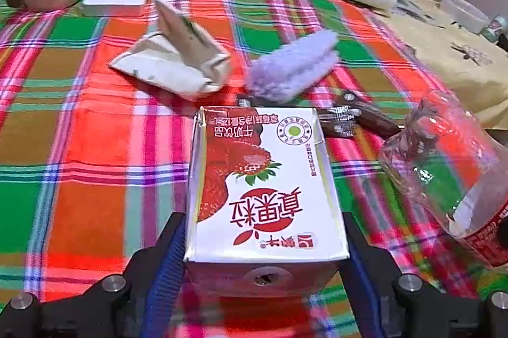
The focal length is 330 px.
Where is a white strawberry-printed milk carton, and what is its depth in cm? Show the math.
Pixel: (264, 187)
Opposite edges: (187, 201), (338, 201)
Size in the image = 338 - 187 = 151 px
Real size ≈ 5.0 cm
Distance from the camera = focal length * real size / size in the image = 330 * 5.0 / 151 = 10.9 cm
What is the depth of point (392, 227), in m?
0.193
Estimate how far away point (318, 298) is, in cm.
14.8
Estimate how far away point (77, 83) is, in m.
0.212
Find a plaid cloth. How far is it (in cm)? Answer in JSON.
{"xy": [0, 166], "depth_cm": 14.8}
